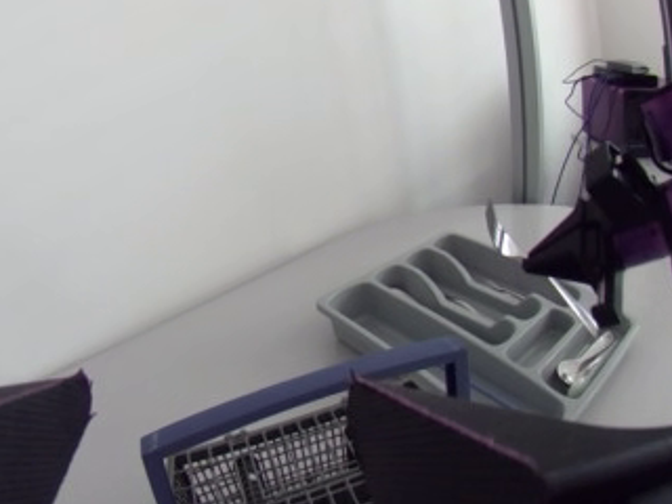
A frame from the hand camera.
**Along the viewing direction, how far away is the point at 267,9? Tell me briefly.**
Maybe 73.5 centimeters.

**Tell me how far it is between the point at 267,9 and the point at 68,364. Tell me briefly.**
Best guess: 68.1 centimeters.

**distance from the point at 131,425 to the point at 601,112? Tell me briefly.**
Best guess: 139.6 centimeters.

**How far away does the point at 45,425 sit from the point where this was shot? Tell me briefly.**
Around 7.2 centimeters.

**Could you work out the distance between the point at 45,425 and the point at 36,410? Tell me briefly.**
That's roughly 0.5 centimeters.

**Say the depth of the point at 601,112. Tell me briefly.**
The camera is 120.7 centimeters from the point at 601,112.

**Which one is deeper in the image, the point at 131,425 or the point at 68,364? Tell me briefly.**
The point at 68,364 is the farther one.

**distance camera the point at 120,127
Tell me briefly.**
Its depth is about 62.7 centimeters.

